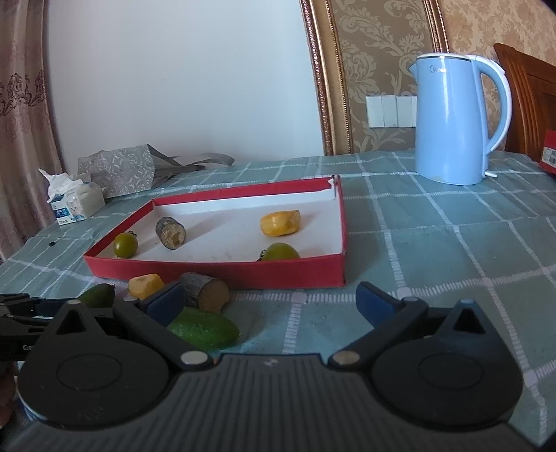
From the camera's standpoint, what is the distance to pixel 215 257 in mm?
286

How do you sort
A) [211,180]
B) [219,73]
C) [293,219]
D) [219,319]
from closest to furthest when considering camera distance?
[219,319] < [293,219] < [211,180] < [219,73]

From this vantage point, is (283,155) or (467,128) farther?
(283,155)

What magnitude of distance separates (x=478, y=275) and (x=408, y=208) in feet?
0.512

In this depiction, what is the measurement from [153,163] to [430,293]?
0.623 m

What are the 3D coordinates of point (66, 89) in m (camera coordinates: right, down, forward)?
(-0.976, -0.628, 0.834)

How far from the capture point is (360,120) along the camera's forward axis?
64.3cm

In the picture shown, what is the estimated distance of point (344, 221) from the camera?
248mm

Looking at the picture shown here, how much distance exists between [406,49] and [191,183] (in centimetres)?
68.5

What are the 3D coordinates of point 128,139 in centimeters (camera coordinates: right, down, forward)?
(-56.9, -32.3, 89.6)

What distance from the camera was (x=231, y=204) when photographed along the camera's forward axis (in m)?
0.402

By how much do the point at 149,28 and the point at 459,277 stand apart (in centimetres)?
109.7

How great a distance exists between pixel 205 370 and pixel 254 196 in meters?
0.347

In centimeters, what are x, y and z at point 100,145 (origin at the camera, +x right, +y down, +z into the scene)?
(-74.3, -32.5, 93.0)

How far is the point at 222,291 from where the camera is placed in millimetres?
209

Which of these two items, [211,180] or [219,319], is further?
[211,180]

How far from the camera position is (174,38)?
696 mm

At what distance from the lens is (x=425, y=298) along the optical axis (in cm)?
17.9

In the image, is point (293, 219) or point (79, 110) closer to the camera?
point (293, 219)

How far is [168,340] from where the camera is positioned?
0.062 metres

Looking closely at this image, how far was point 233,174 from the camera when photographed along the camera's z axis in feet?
2.003

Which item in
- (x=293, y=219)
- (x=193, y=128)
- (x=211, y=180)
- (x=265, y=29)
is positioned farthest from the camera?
(x=193, y=128)

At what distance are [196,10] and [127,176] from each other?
61.1cm
